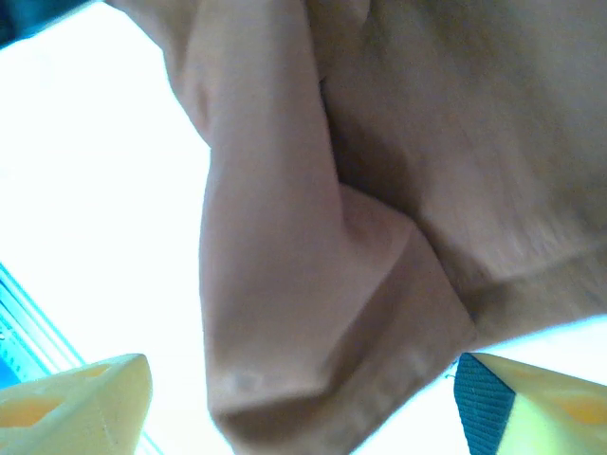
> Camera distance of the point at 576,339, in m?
0.140m
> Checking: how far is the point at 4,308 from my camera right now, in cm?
36.8cm
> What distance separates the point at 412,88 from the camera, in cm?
12.1cm
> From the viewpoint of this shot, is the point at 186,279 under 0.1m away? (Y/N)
N
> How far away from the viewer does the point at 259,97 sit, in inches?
4.3in
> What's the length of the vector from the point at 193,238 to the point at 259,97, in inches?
4.9in
